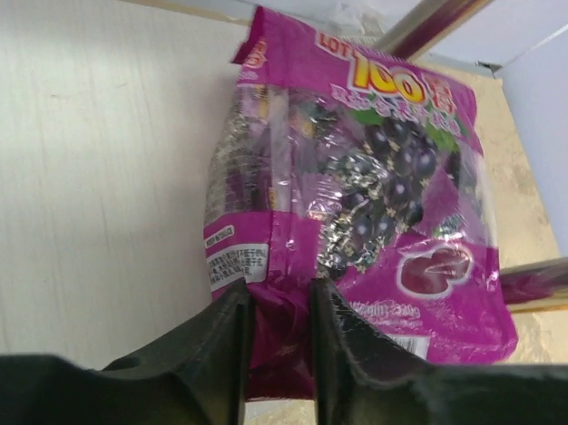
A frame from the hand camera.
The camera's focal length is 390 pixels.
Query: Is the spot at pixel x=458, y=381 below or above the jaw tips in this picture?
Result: below
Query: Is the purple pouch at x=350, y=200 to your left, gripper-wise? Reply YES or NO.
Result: NO
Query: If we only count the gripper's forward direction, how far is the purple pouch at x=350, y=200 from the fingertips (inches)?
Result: 1.1
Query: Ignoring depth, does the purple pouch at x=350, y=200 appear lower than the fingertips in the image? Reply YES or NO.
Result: NO
